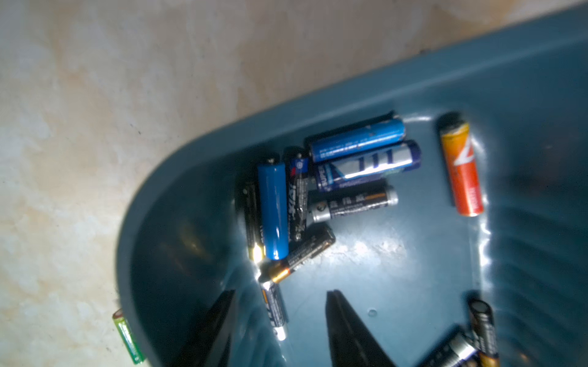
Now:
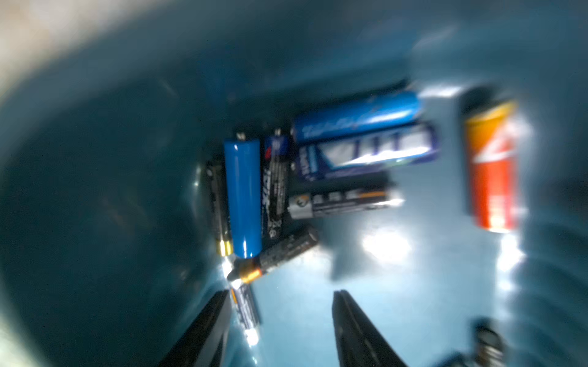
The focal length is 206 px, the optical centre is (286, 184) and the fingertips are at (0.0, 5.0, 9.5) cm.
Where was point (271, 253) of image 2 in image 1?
[297, 253]
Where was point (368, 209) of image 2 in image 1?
[373, 208]
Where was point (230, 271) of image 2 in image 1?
[261, 273]
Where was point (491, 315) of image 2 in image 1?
[477, 288]
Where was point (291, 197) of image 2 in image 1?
[312, 205]
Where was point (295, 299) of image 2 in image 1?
[318, 293]
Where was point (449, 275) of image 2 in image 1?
[441, 257]
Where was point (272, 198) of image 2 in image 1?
[297, 207]
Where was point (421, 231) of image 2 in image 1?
[415, 222]
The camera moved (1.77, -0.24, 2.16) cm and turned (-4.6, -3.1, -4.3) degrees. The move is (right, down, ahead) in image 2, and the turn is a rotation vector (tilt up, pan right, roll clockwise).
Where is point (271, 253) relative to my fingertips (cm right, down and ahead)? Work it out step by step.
In image 1: (297, 253)
Lens distortion: small
With the camera's turn undone = (297, 253) rotated by (4.6, 3.1, 4.3) degrees = (303, 236)
Parallax in x = 303 − 271 = 32 px
Pixels from centre = 303 − 286 = 17 px
Depth = (focal length × move right − pixels from centre × move ahead) / parallax = (206 × 1.77 − 17 × 2.16) / 32 = (364.62 − 36.72) / 32 = 327.9 / 32 = 10.2 cm
Right of the camera ≈ -0.7 cm
Down from the camera ≈ 3.2 cm
Offset = (right, down, depth) − fingertips = (-0.7, 3.2, 10.2) − (0.0, 5.0, 9.5) = (-0.7, -1.8, 0.7) cm
Between the fingers? maybe
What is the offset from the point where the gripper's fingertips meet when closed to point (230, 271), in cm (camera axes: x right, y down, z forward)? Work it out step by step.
In image 1: (261, 273)
Lens distortion: small
With the camera's turn undone = (261, 273) rotated by (4.6, 3.1, 4.3) degrees = (267, 252)
Parallax in x = 267 − 230 = 37 px
Pixels from centre = 267 − 286 = -19 px
Depth = (focal length × move right − pixels from centre × move ahead) / parallax = (206 × 1.77 − (-19) × 2.16) / 37 = (364.62 − (-41.04)) / 37 = 405.66 / 37 = 11.0 cm
Right of the camera ≈ -3.0 cm
Down from the camera ≈ 4.4 cm
Offset = (right, down, depth) − fingertips = (-3.0, 4.4, 11.0) − (0.0, 5.0, 9.5) = (-3.0, -0.6, 1.5) cm
Between the fingers? no
